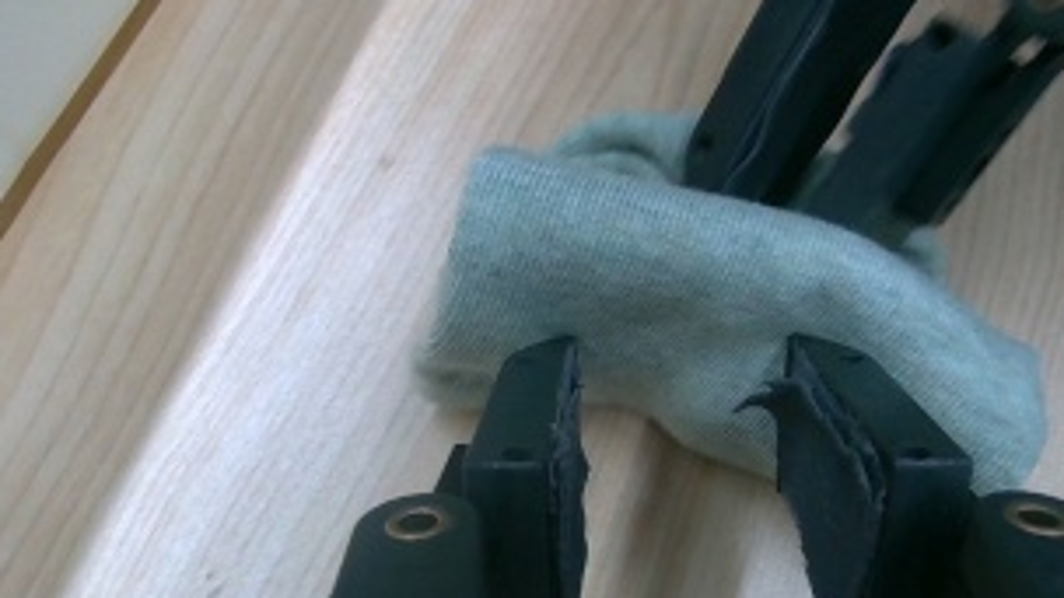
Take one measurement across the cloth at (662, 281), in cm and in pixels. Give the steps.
Real size ≈ 7.1 cm
Endpoints: (455, 236), (1036, 365)
Apparent size = √((1036 − 455)² + (365 − 236)²) = 595 px
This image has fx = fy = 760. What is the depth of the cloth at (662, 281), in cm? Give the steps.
Distance = focal length × real size / apparent size = 760 × 7.1 / 595 = 9.1 cm
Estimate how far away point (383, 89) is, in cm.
15.0
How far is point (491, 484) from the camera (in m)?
0.076
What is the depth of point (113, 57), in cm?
14.8
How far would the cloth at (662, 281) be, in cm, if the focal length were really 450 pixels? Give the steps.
Distance = focal length × real size / apparent size = 450 × 7.1 / 595 = 5.4 cm
